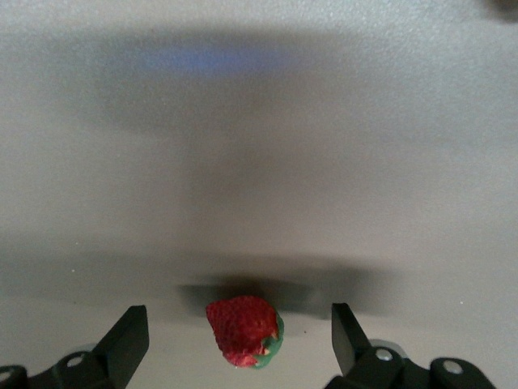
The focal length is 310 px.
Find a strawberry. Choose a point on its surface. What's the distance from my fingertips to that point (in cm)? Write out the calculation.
Where the fingertips would meet: at (240, 309), depth ≈ 16.4 cm
Strawberry: at (247, 326), depth ≈ 14.0 cm
Ahead = object depth − fingertip depth = 14.0 − 16.4 = -2.4 cm
Right of the fingertips ≈ 0.5 cm
Down from the fingertips ≈ -0.1 cm
Total distance = √(ahead² + right² + down²) = √((-2.4)² + 0.5² + (-0.1)²) = 2.5 cm
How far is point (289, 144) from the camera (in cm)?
12.0
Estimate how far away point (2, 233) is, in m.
0.153
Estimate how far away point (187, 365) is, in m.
0.186
